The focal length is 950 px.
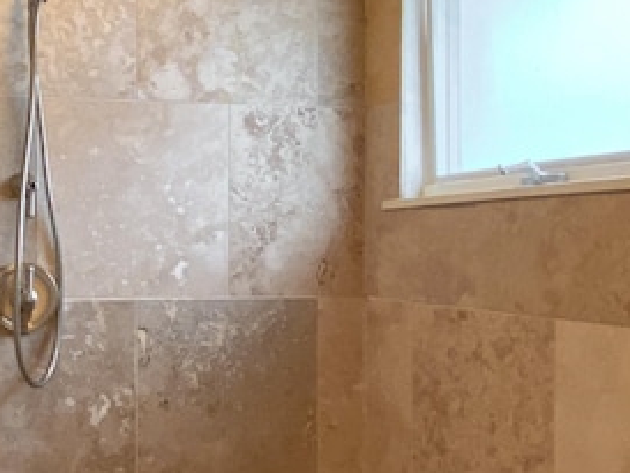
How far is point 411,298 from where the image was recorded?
86.7 inches

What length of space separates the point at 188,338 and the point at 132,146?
0.46 m

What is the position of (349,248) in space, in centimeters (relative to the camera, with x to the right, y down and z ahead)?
(8, 3, 237)

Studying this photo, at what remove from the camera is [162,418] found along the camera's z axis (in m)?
2.17

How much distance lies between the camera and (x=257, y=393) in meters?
2.26

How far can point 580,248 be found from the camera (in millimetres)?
1740

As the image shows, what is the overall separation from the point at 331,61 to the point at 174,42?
1.30ft

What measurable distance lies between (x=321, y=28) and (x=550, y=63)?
582 mm

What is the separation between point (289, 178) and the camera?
2307 millimetres

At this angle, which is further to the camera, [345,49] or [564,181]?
[345,49]

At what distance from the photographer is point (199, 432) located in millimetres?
2207

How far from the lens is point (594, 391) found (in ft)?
5.59

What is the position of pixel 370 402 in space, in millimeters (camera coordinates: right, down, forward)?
(130, 406, 2353)

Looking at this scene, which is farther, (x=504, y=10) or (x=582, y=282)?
(x=504, y=10)

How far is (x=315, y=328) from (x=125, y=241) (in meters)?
0.51

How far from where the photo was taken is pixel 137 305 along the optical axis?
2153 millimetres

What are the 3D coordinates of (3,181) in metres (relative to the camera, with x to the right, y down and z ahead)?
(-0.68, -0.12, 2.03)

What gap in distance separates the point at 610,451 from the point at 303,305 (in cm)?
85

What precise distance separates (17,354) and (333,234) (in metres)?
0.82

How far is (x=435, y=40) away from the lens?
227cm

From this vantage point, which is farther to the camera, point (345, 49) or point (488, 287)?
point (345, 49)
